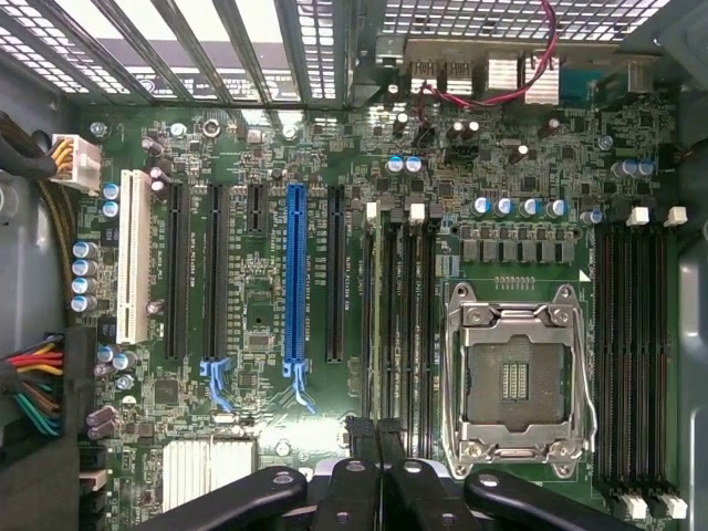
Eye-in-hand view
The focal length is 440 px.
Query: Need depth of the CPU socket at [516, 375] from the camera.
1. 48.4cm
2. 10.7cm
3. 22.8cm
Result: 3.
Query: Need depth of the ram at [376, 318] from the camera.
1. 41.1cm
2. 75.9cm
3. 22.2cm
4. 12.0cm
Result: 3.
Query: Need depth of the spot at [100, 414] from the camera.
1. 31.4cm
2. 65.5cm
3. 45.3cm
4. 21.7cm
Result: 4.
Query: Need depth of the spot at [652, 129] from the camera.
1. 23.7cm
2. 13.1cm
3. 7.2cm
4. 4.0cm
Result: 1.
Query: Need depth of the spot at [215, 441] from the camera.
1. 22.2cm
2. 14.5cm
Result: 1.
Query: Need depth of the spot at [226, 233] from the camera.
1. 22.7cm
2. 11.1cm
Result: 1.
